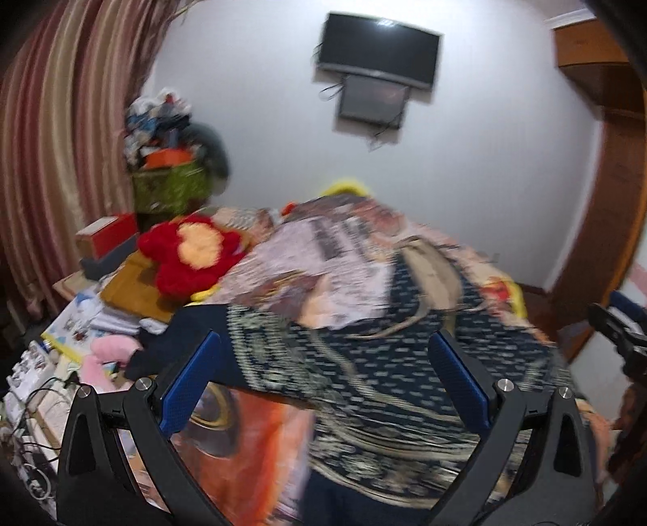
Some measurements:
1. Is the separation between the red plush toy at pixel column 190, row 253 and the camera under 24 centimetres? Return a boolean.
false
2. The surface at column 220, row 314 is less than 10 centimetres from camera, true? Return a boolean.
false
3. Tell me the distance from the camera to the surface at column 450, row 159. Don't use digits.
one hundred forty-two centimetres
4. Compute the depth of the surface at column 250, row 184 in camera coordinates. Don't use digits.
one hundred sixty-six centimetres
